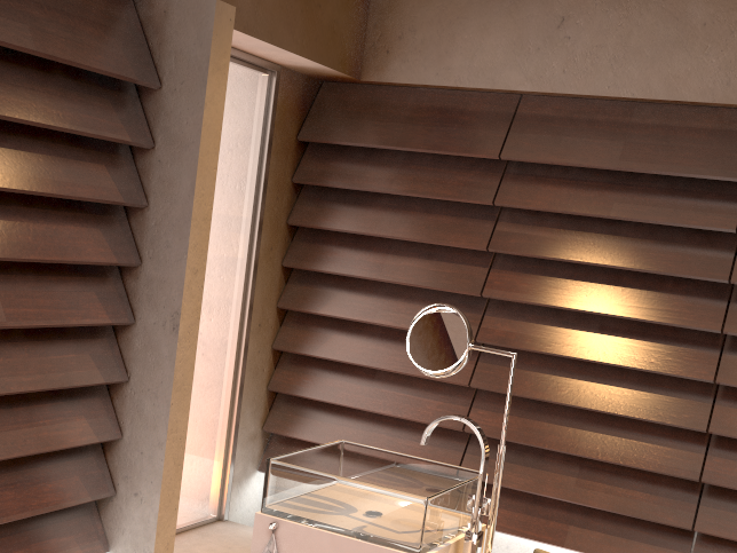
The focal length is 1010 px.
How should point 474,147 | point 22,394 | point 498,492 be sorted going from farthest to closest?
1. point 474,147
2. point 22,394
3. point 498,492

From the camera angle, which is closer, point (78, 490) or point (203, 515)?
point (78, 490)

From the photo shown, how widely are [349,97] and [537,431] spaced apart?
171cm

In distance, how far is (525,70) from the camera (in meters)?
4.17

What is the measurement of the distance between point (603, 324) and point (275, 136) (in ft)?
5.34

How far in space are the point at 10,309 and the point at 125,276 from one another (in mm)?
504

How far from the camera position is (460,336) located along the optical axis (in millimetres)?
2458

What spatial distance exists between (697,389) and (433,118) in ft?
5.21

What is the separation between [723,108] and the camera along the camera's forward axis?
3.85 m

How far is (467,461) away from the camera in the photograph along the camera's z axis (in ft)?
13.8

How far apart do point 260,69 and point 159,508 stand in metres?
1.94

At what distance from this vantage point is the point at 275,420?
4.65 m

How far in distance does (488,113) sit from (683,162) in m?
0.88

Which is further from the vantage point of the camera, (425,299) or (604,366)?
(425,299)

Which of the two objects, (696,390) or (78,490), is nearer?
(78,490)

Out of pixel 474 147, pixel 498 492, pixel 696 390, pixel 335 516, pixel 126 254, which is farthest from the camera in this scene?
pixel 474 147

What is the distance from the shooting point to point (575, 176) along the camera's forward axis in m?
4.06

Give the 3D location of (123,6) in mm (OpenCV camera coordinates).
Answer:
(-772, -853, 3316)

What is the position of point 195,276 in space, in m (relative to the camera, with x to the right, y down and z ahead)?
(-0.55, 0.00, 3.31)

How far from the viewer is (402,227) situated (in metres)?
4.36

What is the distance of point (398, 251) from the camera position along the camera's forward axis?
4423mm

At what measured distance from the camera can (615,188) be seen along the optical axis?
396cm

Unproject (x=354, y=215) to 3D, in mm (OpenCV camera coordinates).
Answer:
(-60, -266, 4492)
